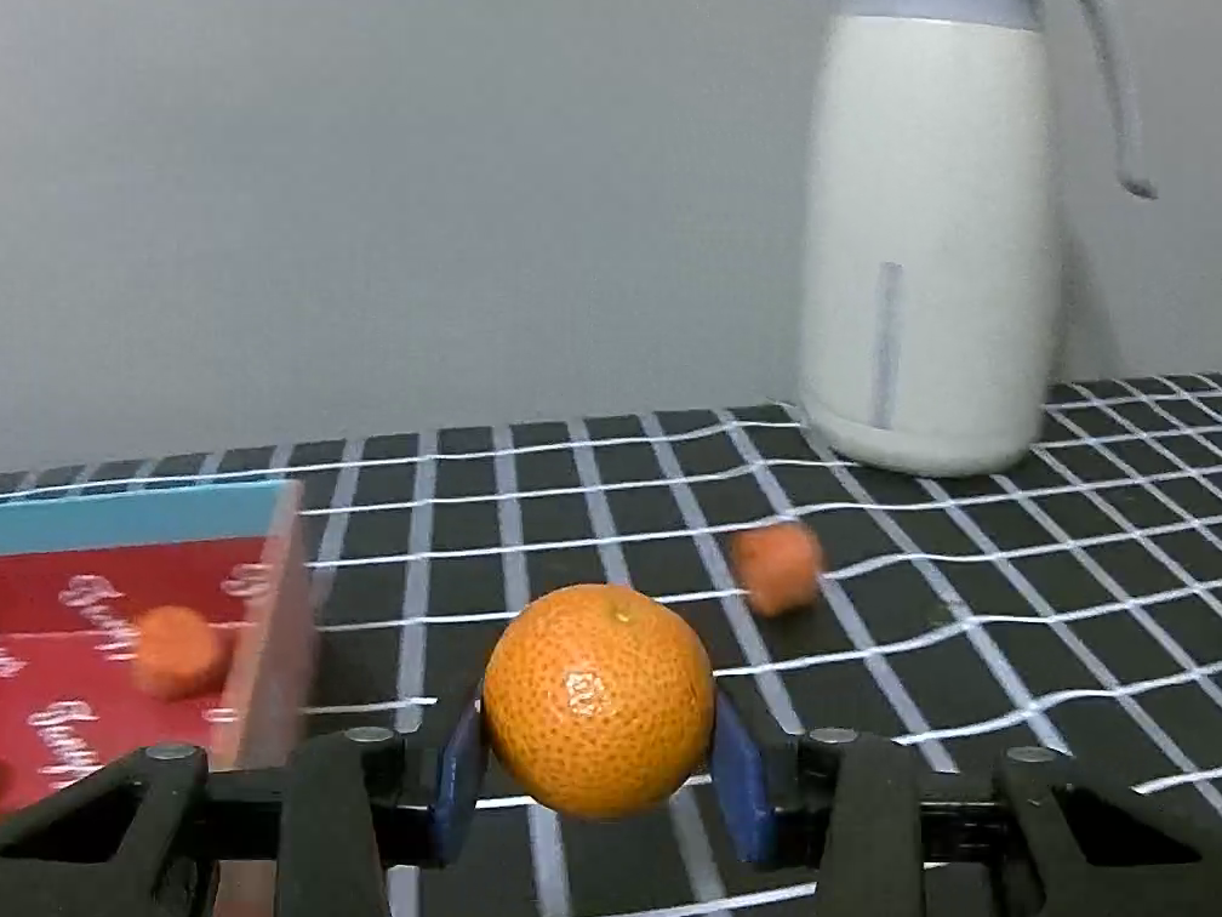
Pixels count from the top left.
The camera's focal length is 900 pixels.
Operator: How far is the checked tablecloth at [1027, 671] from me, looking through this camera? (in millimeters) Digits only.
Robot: 272
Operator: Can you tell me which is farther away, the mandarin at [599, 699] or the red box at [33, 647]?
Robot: red box
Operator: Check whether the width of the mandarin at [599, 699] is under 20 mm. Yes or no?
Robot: No
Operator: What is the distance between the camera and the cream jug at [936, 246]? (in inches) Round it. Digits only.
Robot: 14
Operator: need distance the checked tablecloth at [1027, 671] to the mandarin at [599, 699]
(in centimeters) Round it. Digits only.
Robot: 21
